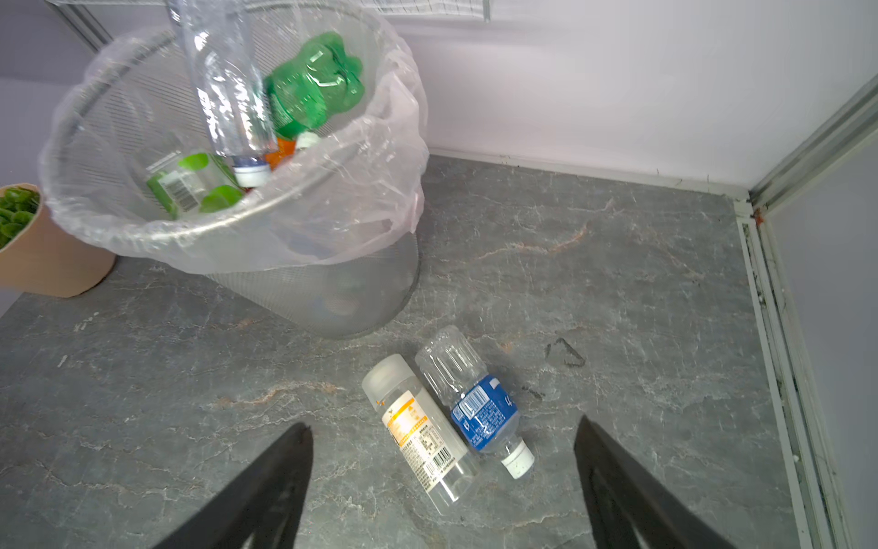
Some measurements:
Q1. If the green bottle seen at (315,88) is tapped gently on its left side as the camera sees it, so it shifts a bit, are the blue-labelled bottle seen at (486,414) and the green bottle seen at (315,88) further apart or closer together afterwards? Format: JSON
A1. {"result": "closer together"}

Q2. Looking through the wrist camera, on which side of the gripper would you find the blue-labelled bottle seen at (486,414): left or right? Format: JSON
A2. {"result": "right"}

